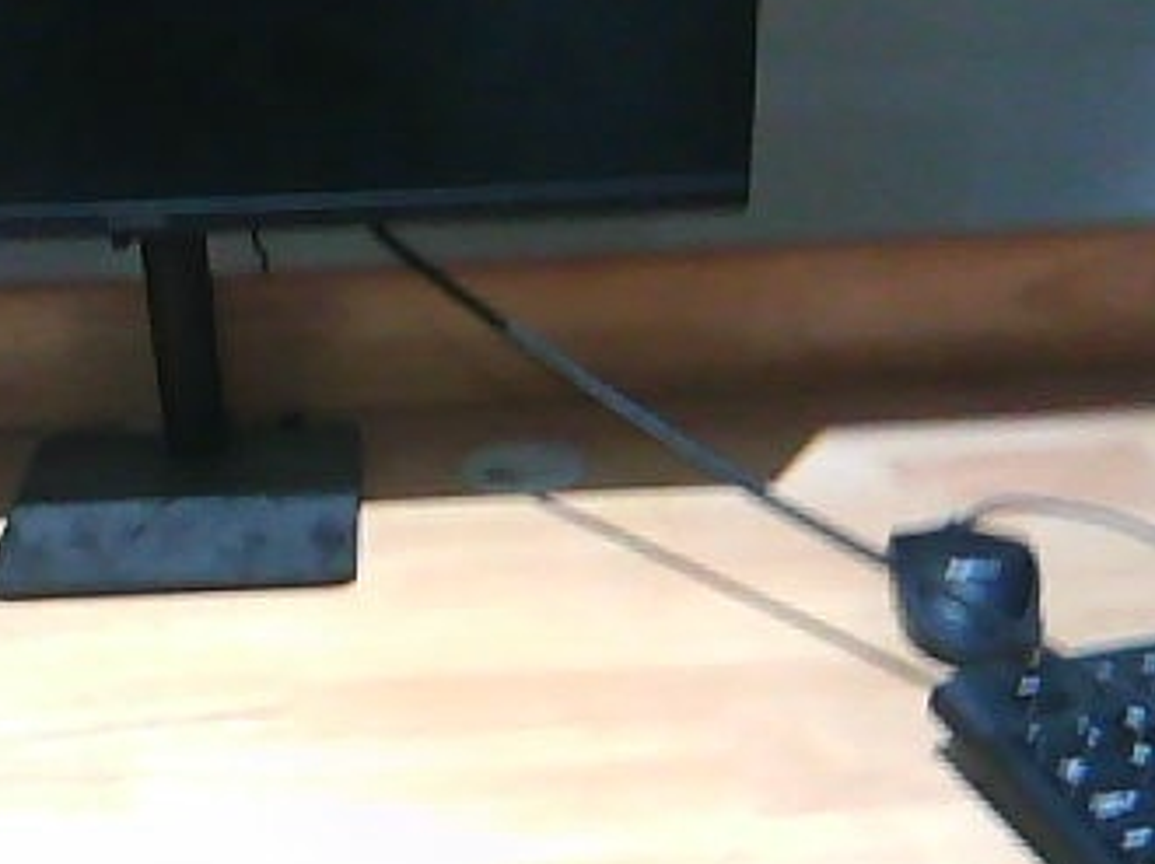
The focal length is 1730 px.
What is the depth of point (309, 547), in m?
0.842
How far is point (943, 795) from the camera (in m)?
0.645
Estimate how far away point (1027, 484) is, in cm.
90.3
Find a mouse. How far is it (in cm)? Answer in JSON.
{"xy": [967, 592], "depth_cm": 70.9}
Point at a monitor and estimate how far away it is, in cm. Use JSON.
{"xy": [103, 40], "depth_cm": 74.3}
